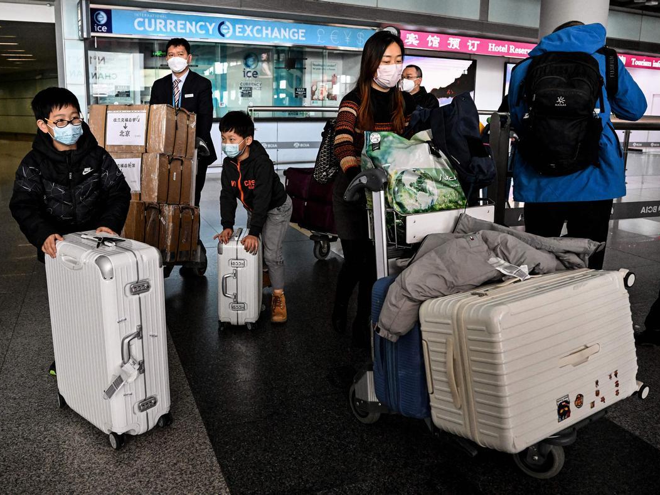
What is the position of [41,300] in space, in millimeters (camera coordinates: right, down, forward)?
(-2000, 369, 4093)

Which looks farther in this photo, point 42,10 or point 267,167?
point 42,10

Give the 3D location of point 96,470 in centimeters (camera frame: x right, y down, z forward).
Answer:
(-85, 82, 216)

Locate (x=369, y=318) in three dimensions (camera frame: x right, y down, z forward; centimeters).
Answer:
(22, 39, 324)

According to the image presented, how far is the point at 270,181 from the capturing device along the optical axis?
3575mm

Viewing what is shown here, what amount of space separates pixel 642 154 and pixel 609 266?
5.44 ft

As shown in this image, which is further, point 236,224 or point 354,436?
point 236,224

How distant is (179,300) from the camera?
419cm

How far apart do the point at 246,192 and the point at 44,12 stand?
28.2 ft

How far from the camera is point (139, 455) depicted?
2.27 metres

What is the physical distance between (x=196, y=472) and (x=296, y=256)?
11.2 ft

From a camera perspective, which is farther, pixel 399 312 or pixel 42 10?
pixel 42 10

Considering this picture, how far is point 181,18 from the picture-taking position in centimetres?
1068

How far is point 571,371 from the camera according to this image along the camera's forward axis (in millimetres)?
1858

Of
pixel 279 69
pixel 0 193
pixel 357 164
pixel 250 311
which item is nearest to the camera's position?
pixel 357 164

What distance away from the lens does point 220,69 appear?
1189 cm

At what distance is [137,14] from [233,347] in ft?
28.8

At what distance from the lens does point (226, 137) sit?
11.4ft

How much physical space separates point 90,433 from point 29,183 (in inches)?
44.2

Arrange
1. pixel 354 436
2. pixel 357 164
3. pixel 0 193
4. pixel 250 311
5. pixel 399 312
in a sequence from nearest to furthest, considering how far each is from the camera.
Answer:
pixel 399 312 < pixel 354 436 < pixel 357 164 < pixel 250 311 < pixel 0 193

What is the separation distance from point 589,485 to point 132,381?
67.0 inches

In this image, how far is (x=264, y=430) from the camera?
245 centimetres

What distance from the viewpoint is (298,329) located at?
366 centimetres
